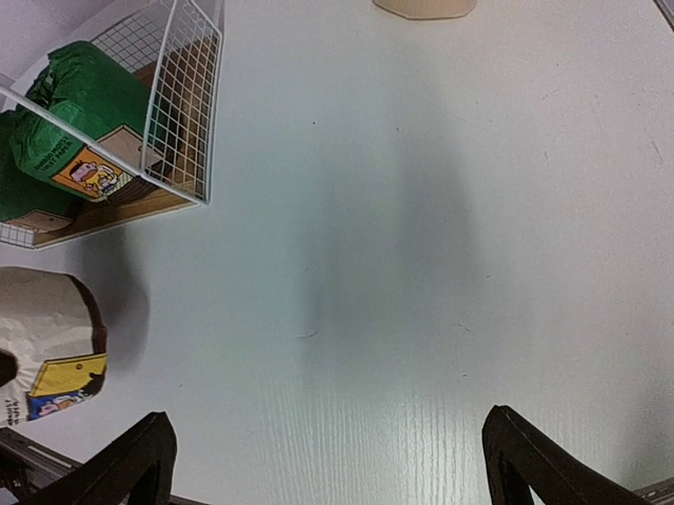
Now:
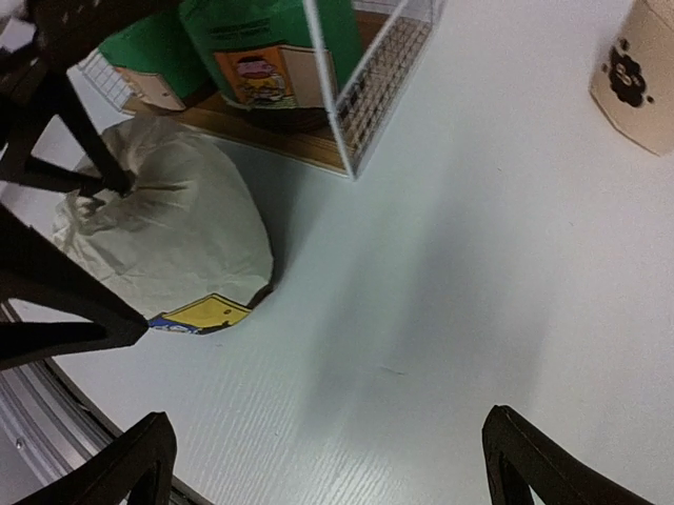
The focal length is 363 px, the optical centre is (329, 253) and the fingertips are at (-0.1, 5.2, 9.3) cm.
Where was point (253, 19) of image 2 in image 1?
[56, 142]
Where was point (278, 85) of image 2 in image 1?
[107, 172]
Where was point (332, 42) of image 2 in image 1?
[122, 114]
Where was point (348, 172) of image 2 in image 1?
[194, 201]
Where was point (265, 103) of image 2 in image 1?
[111, 188]
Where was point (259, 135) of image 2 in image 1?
[127, 210]
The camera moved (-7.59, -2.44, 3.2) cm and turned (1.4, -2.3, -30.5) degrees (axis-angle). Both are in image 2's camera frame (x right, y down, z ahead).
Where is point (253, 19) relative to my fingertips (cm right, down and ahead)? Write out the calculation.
Match in image 1: (56, 142)
Lens distortion: too large to triangulate
Depth ≈ 17.4 cm
Right of the camera ≈ -4.4 cm
Down from the camera ≈ -13.3 cm
Offset = (right, down, depth) - fingertips = (-4.4, -13.3, 17.4) - (-0.1, 5.2, 9.3) = (-4.3, -18.5, 8.1) cm
Would closing now pinch that exact spot? no
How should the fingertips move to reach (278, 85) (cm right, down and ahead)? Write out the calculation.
Match in image 1: (107, 172)
Lens distortion: too large to triangulate
Depth ≈ 22.1 cm
Right of the camera ≈ -3.4 cm
Down from the camera ≈ -11.1 cm
Offset = (right, down, depth) - fingertips = (-3.4, -11.1, 22.1) - (-0.1, 5.2, 9.3) = (-3.3, -16.3, 12.8) cm
Would closing now pinch that exact spot? no
